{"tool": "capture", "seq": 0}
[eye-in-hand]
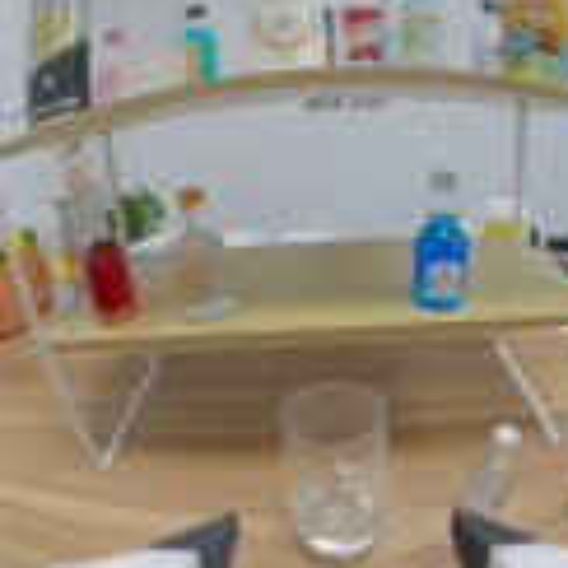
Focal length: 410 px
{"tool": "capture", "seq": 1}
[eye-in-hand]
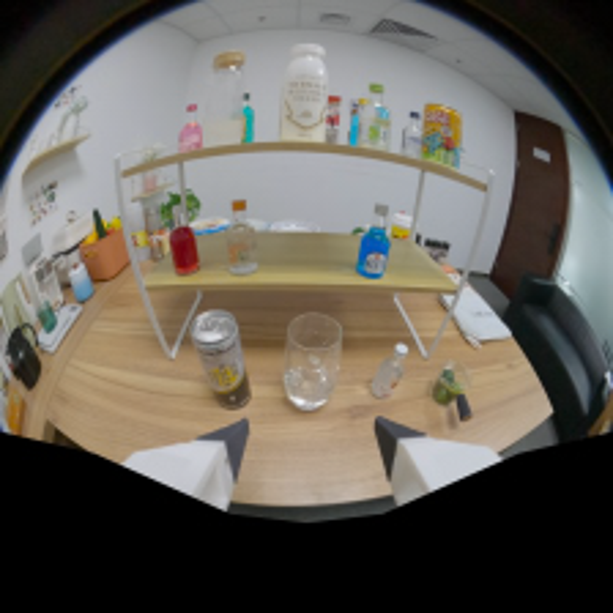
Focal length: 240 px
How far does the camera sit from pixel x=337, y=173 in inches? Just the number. 70.5
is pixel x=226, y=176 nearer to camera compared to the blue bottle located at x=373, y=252 no
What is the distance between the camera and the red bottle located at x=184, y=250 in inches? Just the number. 11.2
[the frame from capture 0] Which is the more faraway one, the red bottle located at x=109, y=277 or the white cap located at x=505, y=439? red bottle
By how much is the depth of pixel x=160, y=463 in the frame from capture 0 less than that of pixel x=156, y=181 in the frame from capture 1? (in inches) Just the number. 29.7
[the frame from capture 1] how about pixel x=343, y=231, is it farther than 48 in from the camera yes
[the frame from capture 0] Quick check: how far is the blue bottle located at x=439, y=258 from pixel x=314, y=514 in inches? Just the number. 7.6
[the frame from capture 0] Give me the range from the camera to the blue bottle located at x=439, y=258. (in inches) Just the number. 10.5
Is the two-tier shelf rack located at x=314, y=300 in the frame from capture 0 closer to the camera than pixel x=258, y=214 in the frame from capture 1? yes
